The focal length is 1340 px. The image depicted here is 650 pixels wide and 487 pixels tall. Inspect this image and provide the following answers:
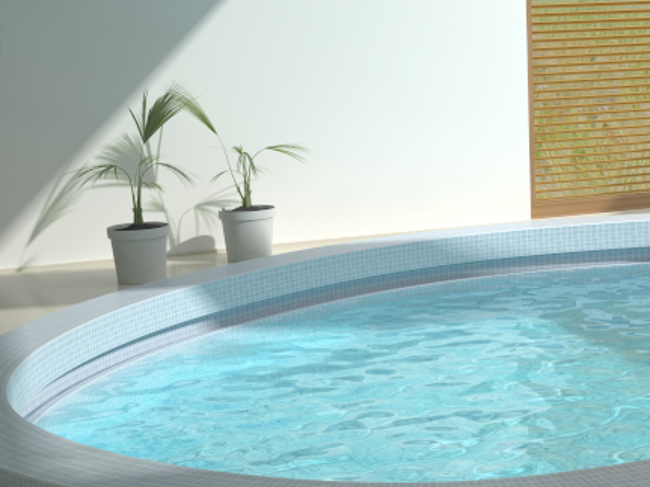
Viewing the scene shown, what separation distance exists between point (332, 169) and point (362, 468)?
4855 millimetres

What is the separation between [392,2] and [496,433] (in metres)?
4.99

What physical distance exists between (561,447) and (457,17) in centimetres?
531

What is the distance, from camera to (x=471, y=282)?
973 cm

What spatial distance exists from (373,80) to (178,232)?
1884mm

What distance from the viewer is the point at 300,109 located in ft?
33.3

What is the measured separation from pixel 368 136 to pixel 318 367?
10.7 ft

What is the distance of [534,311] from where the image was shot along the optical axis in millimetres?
8624

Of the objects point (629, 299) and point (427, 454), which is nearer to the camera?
point (427, 454)

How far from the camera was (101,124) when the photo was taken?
9.73 metres

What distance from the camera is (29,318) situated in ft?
26.0

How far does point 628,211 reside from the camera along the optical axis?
11.0 metres

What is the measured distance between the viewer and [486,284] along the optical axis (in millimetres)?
9644

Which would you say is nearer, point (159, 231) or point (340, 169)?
point (159, 231)

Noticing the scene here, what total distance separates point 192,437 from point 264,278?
8.70ft

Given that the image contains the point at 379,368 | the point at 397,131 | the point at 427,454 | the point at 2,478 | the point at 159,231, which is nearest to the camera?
the point at 2,478

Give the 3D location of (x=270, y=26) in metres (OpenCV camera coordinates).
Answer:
(-0.40, -1.61, 9.99)

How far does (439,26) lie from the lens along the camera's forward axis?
34.0 feet

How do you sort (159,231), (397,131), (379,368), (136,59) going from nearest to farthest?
(379,368), (159,231), (136,59), (397,131)

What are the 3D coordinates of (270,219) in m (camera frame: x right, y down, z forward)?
(-0.38, -0.17, 9.59)

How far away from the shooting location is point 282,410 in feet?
21.7

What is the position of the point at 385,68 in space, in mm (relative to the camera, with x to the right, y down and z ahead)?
(465, -1337, 10278)

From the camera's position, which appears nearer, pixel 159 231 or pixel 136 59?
pixel 159 231
